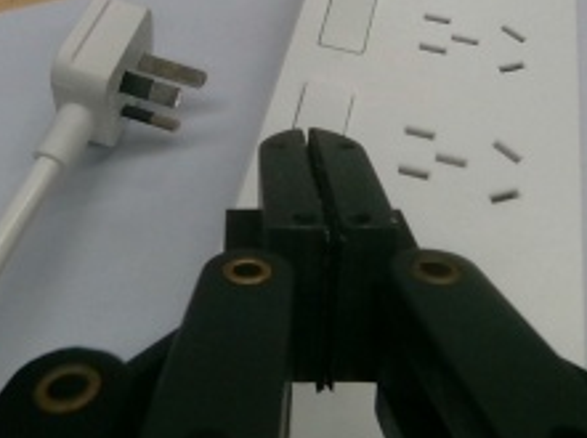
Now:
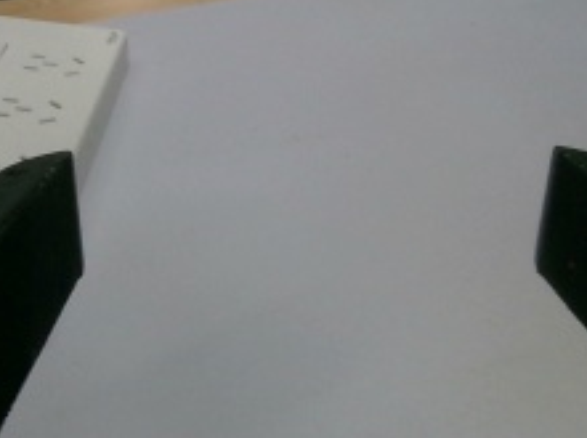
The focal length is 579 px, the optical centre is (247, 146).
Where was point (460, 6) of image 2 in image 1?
out of view
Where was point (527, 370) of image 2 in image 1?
out of view
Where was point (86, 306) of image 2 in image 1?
out of view
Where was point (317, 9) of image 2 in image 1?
out of view
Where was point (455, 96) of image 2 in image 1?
out of view
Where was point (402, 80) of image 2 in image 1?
out of view
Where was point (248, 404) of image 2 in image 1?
out of view
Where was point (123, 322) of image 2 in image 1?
out of view
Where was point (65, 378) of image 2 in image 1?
out of view
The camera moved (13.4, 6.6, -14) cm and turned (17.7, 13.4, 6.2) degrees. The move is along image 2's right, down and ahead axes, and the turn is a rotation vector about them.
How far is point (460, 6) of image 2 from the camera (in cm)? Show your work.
Same point in image 1: out of view, so can't triangulate
Depth by eye ≈ 51.5 cm
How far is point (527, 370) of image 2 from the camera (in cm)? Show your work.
Same point in image 1: out of view, so can't triangulate
Depth by eye ≈ 23.9 cm
